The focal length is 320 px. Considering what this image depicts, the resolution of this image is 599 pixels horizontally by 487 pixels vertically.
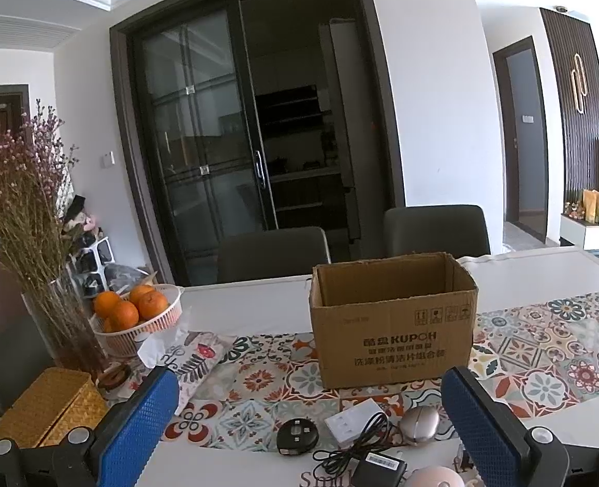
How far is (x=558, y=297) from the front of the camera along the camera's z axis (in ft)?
1.754

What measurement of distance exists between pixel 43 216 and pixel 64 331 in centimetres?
22.0

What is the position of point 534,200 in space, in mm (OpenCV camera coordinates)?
(2728, -590, 2967)

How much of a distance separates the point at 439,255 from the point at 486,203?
4.391ft

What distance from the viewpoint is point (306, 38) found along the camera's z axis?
9.298 ft

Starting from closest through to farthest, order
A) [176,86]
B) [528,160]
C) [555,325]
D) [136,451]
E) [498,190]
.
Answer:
1. [136,451]
2. [555,325]
3. [498,190]
4. [176,86]
5. [528,160]

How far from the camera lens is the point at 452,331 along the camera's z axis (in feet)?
1.267

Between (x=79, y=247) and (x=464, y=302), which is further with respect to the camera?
(x=79, y=247)

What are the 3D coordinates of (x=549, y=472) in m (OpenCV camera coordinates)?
(0.058, 0.051, 0.041)

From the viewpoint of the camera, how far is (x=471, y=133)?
1.440m

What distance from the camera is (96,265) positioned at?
5.674ft

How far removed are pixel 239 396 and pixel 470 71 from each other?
5.801ft

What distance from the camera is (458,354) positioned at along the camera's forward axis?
0.398 m

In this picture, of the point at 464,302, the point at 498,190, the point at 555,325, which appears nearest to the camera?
the point at 464,302

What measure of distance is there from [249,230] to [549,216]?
2.761 m

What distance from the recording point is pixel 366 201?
185.2cm

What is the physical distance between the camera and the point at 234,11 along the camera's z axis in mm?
1471

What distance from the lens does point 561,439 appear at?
24.1 centimetres

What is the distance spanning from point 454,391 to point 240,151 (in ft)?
5.910

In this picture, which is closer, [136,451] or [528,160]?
[136,451]

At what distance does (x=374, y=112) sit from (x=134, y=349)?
1635mm

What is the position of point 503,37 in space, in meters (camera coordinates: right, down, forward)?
(2.210, -2.388, 2.443)

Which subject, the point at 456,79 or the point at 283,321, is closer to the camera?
the point at 283,321
